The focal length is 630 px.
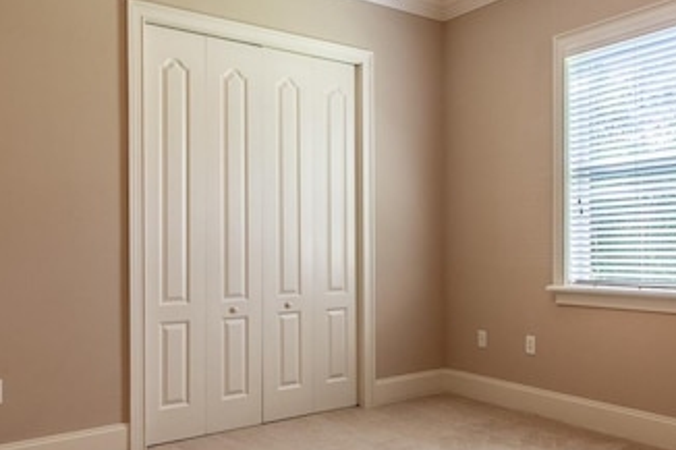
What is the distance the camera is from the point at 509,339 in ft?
14.2

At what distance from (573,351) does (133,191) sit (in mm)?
2808

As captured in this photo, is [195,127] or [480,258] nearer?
[195,127]

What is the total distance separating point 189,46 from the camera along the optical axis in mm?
3852

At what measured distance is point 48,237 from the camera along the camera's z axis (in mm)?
3301

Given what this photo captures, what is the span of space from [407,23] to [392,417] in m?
2.86

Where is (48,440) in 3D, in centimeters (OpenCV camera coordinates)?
(-148, 111, 322)

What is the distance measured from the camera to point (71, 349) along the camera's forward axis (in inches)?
131

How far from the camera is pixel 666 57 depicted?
11.5 ft

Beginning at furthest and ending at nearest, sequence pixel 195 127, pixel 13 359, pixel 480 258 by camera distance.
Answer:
pixel 480 258 → pixel 195 127 → pixel 13 359

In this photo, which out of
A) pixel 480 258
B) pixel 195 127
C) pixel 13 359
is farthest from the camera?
pixel 480 258

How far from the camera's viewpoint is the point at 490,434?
145 inches

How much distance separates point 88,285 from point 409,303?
7.51 feet

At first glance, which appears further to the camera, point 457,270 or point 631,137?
point 457,270

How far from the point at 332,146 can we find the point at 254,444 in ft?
6.71

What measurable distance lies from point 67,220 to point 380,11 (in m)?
2.64

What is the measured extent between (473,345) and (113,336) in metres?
2.53

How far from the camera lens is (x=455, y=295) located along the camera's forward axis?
15.7 ft

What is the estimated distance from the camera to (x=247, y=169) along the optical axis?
4.04 meters

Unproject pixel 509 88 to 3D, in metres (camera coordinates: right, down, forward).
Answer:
(1.19, -0.94, 4.42)

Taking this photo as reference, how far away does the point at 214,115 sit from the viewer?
393 cm

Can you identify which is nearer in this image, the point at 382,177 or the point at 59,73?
the point at 59,73

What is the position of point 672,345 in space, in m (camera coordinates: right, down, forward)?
(1.84, 0.66, 3.39)
